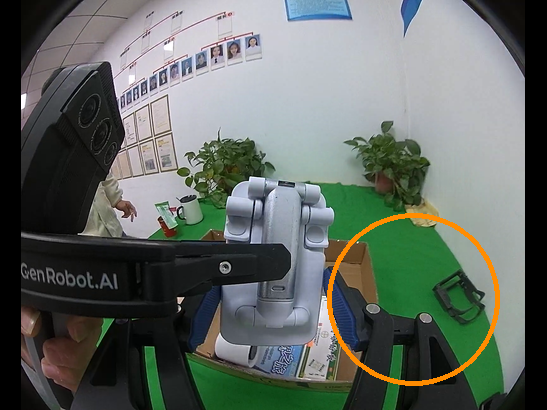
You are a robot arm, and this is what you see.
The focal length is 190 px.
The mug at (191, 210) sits 80 cm from the camera.
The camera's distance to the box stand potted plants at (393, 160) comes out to 76 cm.
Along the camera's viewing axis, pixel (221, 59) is 96 cm out.
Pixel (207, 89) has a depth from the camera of 109 cm.
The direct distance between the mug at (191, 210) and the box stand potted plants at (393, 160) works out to 96 cm.
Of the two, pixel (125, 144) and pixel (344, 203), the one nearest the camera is pixel (344, 203).
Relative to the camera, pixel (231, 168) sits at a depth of 103 cm.
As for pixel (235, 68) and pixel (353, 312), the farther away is pixel (235, 68).
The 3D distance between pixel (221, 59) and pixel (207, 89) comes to 25 cm.
